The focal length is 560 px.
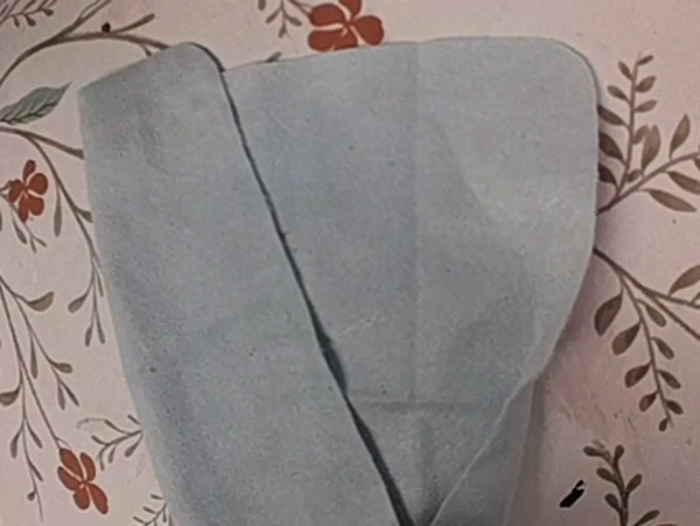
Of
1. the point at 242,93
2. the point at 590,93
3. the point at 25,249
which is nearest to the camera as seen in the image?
the point at 590,93

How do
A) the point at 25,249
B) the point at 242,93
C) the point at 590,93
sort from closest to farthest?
the point at 590,93 → the point at 242,93 → the point at 25,249

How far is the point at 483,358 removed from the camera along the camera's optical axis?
9.1 centimetres

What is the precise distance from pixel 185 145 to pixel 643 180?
0.09m

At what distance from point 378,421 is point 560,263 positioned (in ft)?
0.14

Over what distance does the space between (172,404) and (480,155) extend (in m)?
0.08

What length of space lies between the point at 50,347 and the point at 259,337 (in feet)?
0.20

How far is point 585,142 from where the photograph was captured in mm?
84

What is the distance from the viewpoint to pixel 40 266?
126 millimetres

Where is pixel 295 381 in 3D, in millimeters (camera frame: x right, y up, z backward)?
(-10, -22, -103)

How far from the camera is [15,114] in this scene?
12.8 centimetres

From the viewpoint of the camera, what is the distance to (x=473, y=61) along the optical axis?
0.09m

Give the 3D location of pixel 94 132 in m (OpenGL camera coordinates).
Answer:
(-0.058, 0.030, -0.117)

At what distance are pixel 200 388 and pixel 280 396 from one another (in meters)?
0.02

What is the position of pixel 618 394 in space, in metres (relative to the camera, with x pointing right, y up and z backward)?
(0.045, -0.022, -0.085)

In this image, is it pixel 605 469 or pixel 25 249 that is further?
pixel 25 249

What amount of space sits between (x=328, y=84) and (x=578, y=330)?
2.41 inches

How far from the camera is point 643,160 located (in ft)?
0.27

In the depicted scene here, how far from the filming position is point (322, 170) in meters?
0.10

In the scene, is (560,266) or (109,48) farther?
(109,48)

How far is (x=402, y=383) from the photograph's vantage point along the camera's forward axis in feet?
0.31

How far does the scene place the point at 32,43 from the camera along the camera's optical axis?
0.410ft
